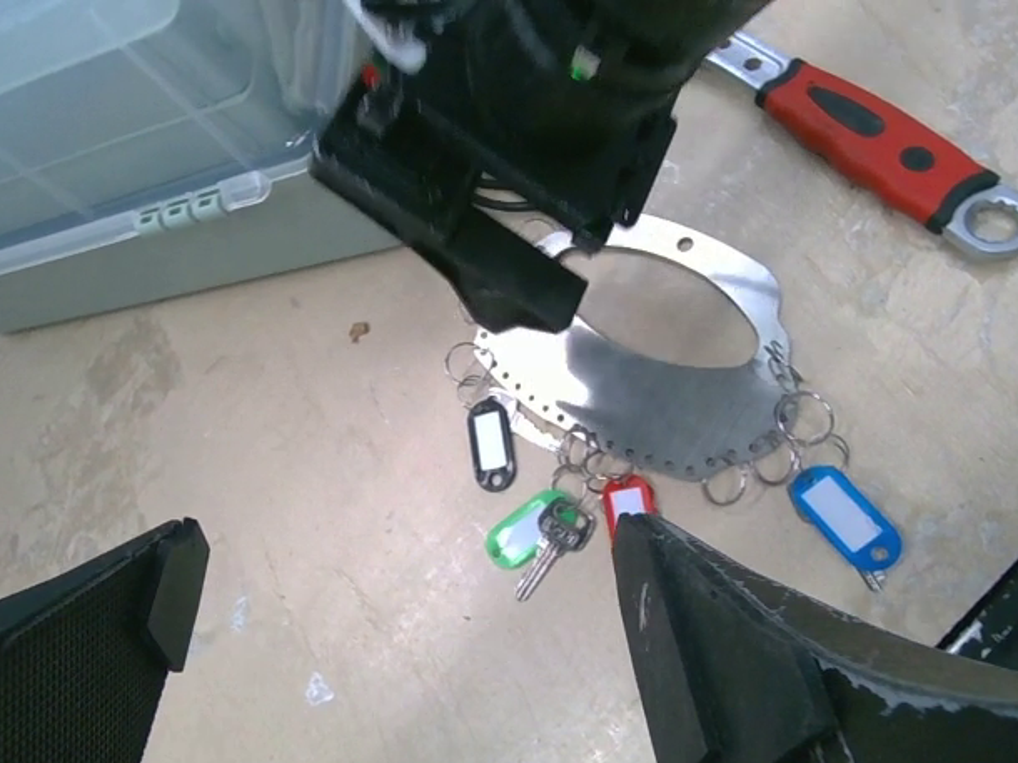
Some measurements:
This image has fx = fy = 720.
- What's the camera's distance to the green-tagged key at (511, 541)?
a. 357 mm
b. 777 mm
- a
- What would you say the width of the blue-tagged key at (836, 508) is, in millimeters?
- 22 mm
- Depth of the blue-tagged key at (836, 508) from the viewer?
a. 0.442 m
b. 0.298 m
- b
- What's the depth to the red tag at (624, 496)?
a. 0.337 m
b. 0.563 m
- a
